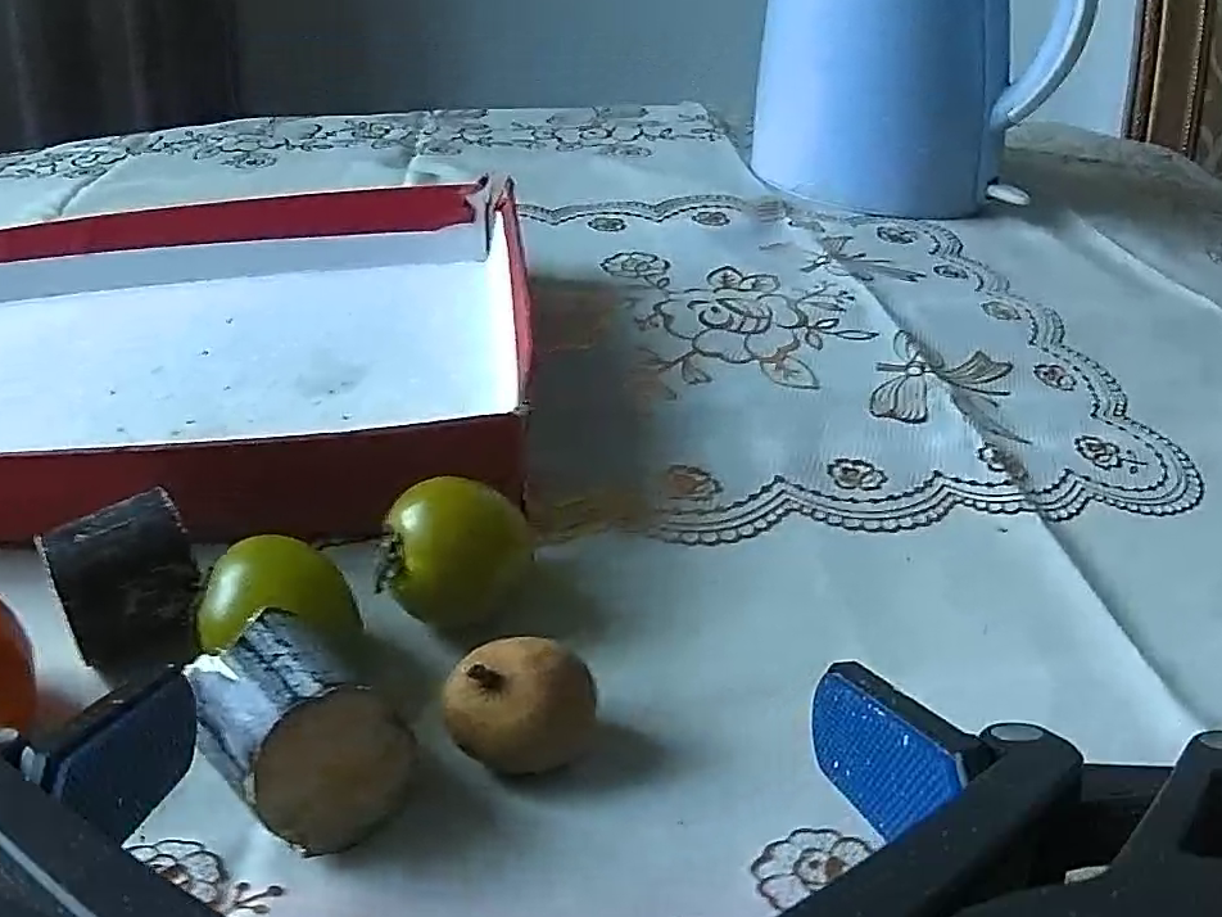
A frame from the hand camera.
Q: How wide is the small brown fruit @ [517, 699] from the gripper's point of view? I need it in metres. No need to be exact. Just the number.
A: 0.03
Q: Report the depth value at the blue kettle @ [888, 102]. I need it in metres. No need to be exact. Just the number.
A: 0.46
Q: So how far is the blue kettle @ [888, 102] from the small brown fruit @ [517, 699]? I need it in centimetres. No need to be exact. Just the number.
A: 42
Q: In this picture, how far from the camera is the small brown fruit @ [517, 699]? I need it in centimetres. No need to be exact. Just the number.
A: 18
